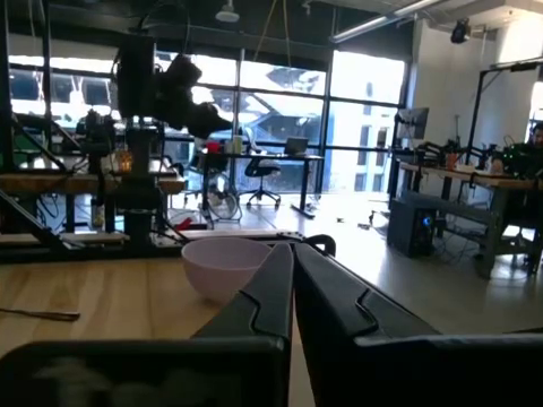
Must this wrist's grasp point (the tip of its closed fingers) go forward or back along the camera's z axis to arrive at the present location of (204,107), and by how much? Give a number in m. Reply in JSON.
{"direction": "forward", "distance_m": 0.495}

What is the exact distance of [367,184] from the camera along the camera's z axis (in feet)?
17.42

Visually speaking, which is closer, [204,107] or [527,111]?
[204,107]

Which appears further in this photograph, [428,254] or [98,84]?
[98,84]

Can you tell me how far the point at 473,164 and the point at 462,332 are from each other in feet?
6.58

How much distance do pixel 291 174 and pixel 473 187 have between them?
2253mm

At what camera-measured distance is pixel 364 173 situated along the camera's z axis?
5271 millimetres

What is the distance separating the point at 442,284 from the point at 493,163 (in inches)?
48.46

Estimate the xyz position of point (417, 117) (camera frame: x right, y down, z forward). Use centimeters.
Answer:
(162.8, -96.4, 412.3)

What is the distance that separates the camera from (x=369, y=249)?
3691 mm

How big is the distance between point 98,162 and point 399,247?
2.91m

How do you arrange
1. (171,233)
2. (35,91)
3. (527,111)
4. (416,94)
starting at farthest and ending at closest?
1. (416,94)
2. (527,111)
3. (35,91)
4. (171,233)

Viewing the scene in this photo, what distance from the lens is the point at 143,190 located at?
705 millimetres

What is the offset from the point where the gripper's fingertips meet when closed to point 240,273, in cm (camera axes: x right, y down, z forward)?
(-5.2, 7.9, 40.5)

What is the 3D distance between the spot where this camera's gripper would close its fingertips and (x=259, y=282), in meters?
0.03

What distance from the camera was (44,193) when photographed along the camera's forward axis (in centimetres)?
159.4

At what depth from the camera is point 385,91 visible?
513.0cm

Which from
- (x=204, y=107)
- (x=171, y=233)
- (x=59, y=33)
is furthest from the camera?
(x=59, y=33)

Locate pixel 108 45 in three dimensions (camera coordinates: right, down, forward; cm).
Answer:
(-188.3, -181.7, 418.4)

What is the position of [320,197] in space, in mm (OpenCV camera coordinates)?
(676, -87, 5136)

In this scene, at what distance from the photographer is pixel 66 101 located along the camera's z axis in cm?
394.8

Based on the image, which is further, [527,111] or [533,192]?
[527,111]

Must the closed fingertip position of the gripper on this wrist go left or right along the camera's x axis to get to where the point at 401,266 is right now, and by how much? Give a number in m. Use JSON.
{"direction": "right", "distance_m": 1.134}

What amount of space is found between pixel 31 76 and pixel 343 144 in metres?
3.73

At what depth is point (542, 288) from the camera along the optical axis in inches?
118.04

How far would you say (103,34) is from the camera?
13.648ft

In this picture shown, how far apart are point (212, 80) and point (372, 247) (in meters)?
2.79
